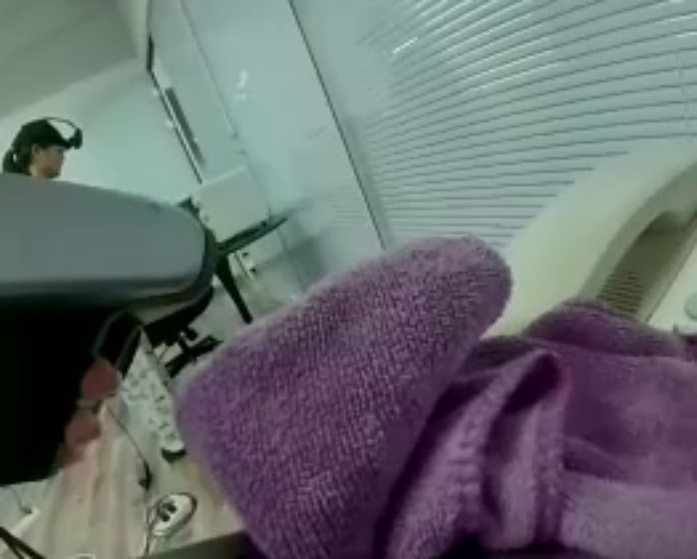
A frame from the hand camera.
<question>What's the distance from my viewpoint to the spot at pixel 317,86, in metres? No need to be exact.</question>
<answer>about 1.17 m</answer>
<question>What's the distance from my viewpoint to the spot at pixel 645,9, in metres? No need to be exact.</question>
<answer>about 0.41 m</answer>
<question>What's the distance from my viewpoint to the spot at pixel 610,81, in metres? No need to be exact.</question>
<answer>about 0.50 m</answer>
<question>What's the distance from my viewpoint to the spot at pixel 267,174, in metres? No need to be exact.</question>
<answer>about 1.95 m</answer>
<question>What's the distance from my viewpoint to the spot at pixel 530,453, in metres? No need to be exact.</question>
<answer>about 0.09 m</answer>
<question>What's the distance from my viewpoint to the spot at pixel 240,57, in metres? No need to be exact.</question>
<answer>about 1.53 m</answer>
